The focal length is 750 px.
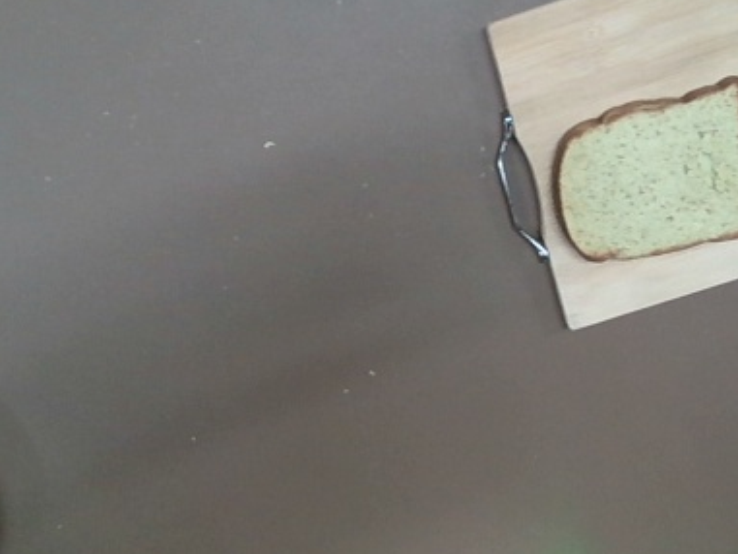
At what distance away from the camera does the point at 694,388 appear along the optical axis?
0.60 m

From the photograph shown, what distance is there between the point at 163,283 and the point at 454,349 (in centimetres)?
22.7

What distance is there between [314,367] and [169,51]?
9.94 inches

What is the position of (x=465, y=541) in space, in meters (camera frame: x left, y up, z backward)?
(-0.085, -0.233, -0.647)

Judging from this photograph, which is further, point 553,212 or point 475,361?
point 475,361

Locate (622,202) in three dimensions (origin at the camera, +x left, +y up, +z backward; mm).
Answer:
(-185, 54, -534)

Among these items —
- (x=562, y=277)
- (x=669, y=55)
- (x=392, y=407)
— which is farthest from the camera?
(x=392, y=407)

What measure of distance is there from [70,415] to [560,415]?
0.40 meters

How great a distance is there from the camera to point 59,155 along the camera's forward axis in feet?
1.80

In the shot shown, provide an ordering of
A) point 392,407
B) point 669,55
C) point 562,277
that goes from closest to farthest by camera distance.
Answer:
point 669,55
point 562,277
point 392,407

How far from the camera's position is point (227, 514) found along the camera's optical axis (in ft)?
2.10

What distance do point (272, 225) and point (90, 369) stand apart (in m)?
0.19

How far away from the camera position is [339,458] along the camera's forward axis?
0.62m

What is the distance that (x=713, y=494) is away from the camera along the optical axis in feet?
2.06

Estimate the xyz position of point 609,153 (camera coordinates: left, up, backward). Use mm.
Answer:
(-170, 87, -522)

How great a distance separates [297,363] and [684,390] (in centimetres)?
31.9

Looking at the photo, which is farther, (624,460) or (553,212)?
(624,460)

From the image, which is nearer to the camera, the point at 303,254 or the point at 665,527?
the point at 303,254

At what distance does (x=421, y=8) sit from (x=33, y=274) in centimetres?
34.1

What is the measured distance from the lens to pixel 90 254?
57.1cm

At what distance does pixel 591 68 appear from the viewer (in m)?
0.52

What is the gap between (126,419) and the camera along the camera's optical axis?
0.61 meters

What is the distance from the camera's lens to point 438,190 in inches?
21.77
